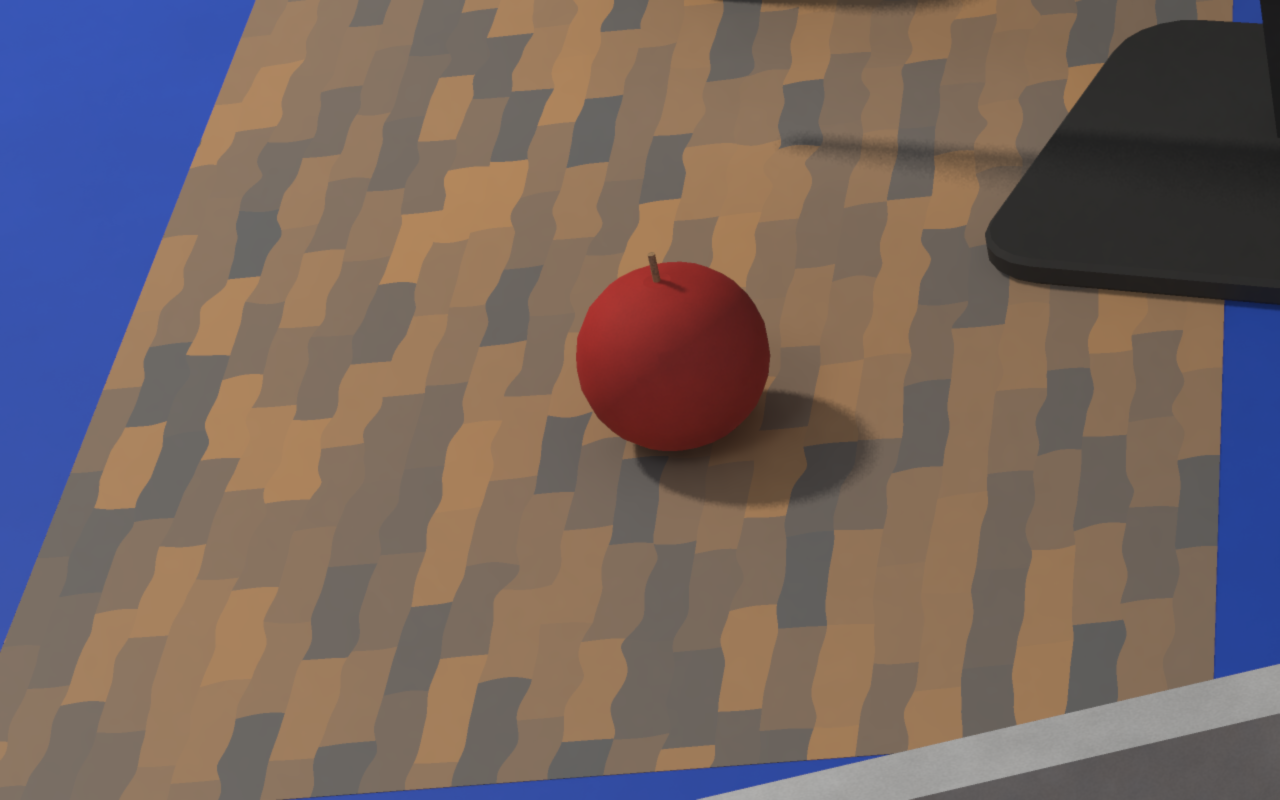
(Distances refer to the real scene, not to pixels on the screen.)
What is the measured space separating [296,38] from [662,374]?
0.396m

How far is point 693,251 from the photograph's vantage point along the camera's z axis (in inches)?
65.05

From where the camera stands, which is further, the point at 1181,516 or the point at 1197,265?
the point at 1197,265

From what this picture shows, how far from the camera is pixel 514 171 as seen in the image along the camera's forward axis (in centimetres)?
172.6

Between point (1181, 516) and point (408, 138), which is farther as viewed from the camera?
point (408, 138)

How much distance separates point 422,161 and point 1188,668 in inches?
18.19

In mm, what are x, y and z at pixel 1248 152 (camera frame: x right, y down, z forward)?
(211, -86, 1619)

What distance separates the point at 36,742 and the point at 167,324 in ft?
0.814

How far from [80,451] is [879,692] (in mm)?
342

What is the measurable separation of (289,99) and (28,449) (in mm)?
240

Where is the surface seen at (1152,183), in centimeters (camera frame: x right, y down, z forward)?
(17.7, -7.5, 161.4)

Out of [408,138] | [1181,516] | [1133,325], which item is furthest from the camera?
[408,138]

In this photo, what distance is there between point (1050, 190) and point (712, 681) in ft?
0.907

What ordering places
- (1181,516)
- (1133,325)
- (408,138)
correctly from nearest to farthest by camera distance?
(1181,516) → (1133,325) → (408,138)

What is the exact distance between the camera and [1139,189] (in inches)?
63.46

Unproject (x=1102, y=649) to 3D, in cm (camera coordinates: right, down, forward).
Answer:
(13.9, 7.5, 140.8)

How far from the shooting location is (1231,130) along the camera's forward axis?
163.4cm

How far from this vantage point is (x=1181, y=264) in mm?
1565

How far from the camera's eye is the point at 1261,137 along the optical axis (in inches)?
64.03

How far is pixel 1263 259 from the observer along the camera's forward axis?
1559 mm

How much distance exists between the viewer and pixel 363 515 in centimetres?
154.7

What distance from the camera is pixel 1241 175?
160.7 cm

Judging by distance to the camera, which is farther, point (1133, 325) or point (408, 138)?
point (408, 138)
